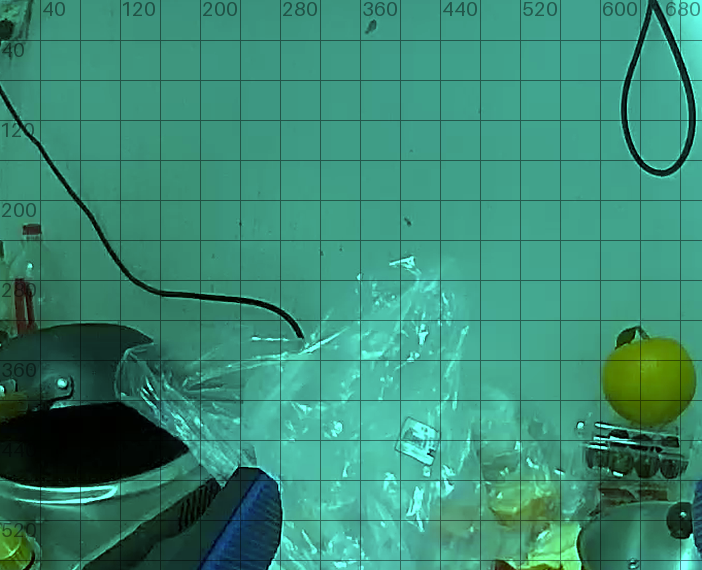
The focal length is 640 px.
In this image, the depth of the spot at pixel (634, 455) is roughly 583 mm.
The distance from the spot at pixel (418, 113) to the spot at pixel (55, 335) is 494 mm.
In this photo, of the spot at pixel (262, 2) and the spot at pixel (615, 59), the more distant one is the spot at pixel (262, 2).
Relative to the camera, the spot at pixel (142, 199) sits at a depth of 881 mm.
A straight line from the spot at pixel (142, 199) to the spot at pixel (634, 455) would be 721 mm long.
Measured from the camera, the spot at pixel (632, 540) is 475 mm away.
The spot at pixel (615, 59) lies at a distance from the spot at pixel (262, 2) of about 454 mm.
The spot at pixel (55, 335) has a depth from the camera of 679 mm.
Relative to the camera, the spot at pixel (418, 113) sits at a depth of 728 mm.
